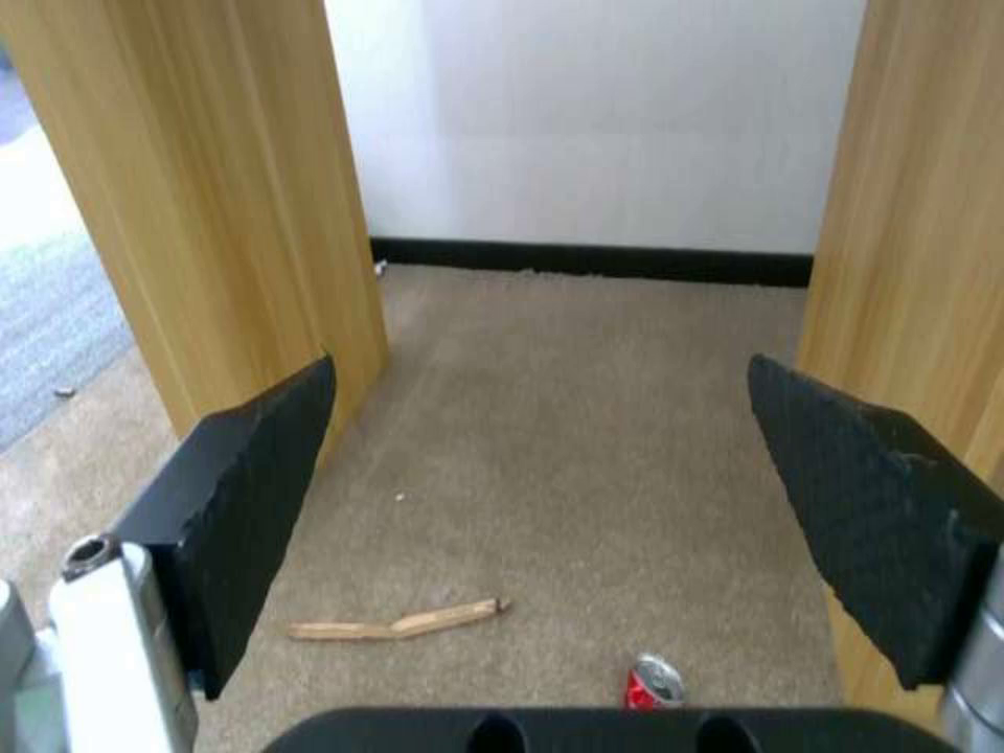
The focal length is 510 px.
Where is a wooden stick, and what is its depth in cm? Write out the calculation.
Position in the image: (398, 625)
Endpoints: (295, 637), (503, 611)
Apparent size = sqrt((503 - 295)^2 + (637 - 611)^2) = 210 px
True size: about 23.8 cm
Depth = focal length * true size / apparent size = 510 * 23.8 / 210 = 57.8 cm
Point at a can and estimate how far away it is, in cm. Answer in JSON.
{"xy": [657, 682], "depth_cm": 46.9}
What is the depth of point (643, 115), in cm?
89.1
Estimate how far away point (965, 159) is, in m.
0.332
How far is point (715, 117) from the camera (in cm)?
85.9
